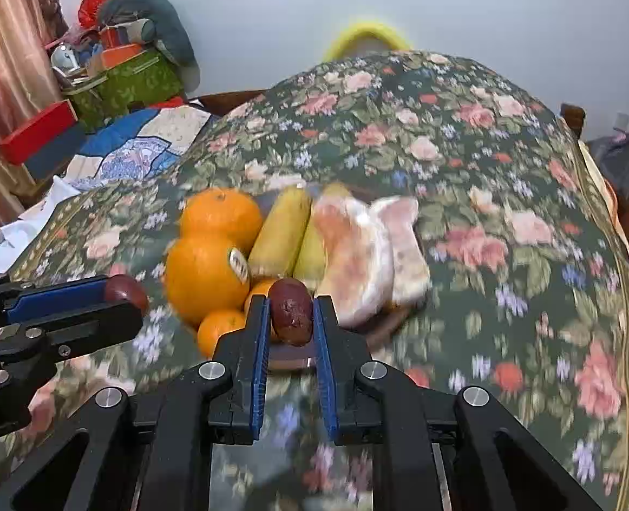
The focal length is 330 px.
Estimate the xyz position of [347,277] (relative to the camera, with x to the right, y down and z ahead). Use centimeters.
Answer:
(1.9, 1.3, 19.5)

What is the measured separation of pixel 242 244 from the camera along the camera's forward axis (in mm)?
246

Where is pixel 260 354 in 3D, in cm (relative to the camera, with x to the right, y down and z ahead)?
(-1.4, 2.8, 8.9)

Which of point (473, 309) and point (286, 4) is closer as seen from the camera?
point (473, 309)

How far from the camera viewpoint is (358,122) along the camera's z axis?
0.42 m

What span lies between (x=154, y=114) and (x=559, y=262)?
3.604 feet

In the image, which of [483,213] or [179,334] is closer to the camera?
[179,334]

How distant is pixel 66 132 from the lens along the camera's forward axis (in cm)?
83.3

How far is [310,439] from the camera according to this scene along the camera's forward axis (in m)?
0.17

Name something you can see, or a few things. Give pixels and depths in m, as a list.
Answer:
- flowered tablecloth (513, 202): 0.293 m

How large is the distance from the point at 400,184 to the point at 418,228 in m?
0.09

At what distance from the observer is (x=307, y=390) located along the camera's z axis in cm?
19.2

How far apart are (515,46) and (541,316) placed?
1.32 meters

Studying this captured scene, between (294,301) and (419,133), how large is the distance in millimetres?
363

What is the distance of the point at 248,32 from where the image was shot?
1.26m

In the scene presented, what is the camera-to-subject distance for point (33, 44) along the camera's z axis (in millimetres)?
981

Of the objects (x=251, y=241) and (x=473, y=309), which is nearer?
(x=473, y=309)

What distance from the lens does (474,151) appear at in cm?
36.1
